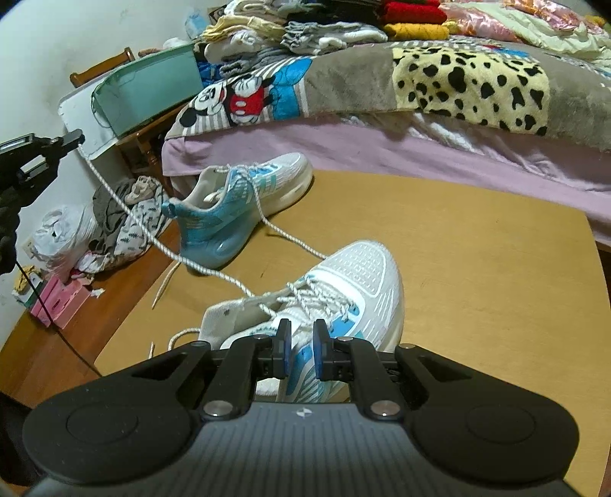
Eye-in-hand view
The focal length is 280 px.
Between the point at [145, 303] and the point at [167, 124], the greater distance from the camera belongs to the point at [167, 124].
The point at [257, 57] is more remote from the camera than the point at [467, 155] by 13.9 cm.
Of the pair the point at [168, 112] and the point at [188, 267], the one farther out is the point at [168, 112].
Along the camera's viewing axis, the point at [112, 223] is 103.4 cm out.
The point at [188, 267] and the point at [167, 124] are 104.6 cm apart.
